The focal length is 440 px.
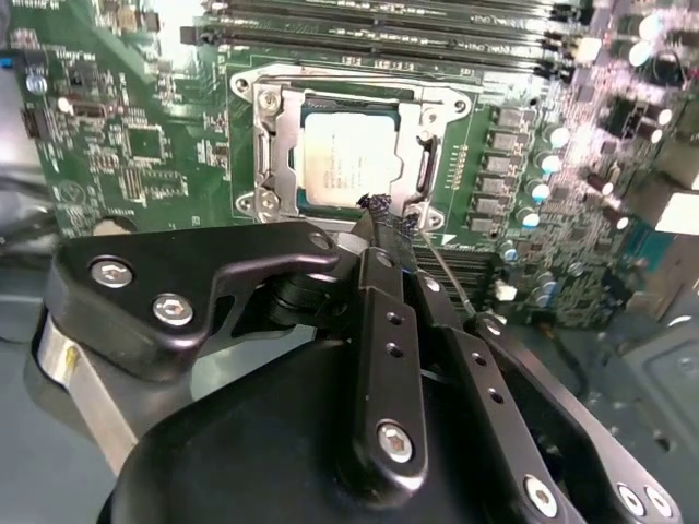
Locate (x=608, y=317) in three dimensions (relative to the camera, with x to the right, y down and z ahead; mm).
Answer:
(150, 33, 247)

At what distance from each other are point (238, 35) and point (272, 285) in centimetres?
11.8

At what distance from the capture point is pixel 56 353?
0.240ft

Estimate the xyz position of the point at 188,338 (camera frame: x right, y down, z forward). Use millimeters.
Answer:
(-25, 12, 68)

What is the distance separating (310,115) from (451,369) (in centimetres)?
13.0

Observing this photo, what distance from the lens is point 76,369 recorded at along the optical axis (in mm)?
71

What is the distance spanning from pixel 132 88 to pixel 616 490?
211 millimetres

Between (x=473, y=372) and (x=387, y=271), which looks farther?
(x=387, y=271)

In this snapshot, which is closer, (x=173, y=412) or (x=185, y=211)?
(x=173, y=412)

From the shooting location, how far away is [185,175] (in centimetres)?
20.5

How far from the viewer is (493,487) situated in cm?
6.6

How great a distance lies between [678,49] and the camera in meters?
0.176

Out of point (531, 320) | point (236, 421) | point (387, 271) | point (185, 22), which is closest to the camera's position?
point (236, 421)

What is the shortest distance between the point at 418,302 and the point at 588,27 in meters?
0.131

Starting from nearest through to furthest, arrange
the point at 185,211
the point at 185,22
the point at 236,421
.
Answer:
the point at 236,421
the point at 185,22
the point at 185,211

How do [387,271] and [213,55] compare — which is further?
[213,55]

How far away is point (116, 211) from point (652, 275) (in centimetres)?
27.2

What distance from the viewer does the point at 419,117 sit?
18.4 cm

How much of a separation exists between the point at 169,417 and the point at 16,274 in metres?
0.253

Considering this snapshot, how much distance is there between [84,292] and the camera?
2.60 inches

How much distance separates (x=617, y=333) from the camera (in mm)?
245

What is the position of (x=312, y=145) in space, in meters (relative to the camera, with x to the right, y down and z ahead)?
(-0.015, -0.050, 0.189)

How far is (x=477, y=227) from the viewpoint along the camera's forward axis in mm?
211
